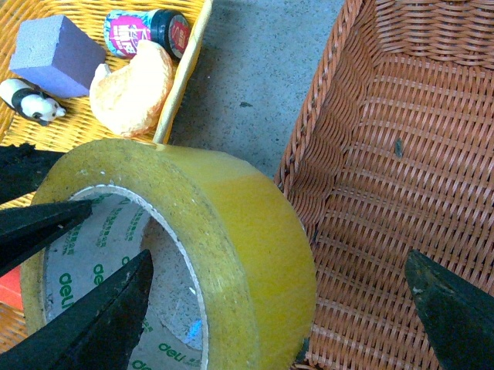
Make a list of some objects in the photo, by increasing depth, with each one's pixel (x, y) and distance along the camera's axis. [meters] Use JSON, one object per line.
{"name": "brown wicker basket", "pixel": [389, 154], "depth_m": 0.252}
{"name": "bread slice", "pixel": [129, 101], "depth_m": 0.281}
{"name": "purple block", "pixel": [52, 53], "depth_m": 0.305}
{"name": "small plastic bottle", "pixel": [123, 29], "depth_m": 0.305}
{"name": "panda figurine", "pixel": [21, 96], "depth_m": 0.334}

